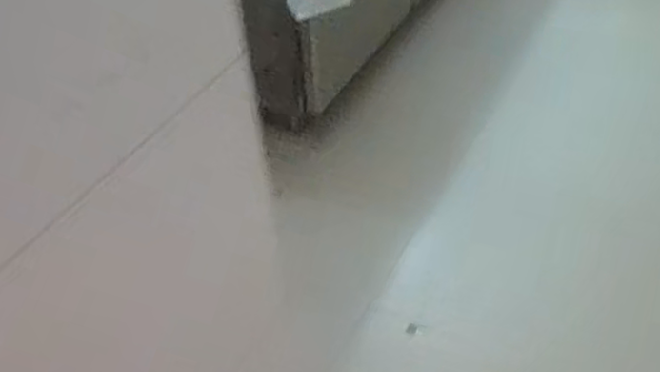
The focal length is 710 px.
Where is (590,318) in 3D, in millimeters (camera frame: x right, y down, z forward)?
(609, 307, 1576)

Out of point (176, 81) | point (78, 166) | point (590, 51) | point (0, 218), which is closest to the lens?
point (0, 218)

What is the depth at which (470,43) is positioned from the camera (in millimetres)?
2207

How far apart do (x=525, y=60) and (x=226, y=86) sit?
192.1 cm

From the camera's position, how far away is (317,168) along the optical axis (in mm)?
1919

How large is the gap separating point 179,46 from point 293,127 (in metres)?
1.427

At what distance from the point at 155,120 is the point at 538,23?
6.723ft

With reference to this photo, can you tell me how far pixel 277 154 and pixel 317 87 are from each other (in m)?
0.195

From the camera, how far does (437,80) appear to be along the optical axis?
2.142 m

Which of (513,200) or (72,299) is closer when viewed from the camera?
(72,299)

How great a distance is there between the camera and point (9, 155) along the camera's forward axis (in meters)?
0.326

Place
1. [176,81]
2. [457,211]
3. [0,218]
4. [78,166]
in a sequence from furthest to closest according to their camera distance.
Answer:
1. [457,211]
2. [176,81]
3. [78,166]
4. [0,218]

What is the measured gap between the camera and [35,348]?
1.260 feet

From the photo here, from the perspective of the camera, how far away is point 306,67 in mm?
1763

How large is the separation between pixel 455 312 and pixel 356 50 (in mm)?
740

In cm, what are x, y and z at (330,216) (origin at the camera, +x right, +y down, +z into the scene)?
(1.2, 8.2, 196.8)

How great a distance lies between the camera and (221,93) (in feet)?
1.465

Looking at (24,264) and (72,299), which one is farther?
(72,299)

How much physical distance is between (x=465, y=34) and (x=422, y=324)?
3.350 feet

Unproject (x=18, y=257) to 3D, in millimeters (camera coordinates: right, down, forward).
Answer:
(-137, 33, 348)

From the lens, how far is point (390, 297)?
5.222ft

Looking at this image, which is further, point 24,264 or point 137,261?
point 137,261

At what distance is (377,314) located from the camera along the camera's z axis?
1.572 meters
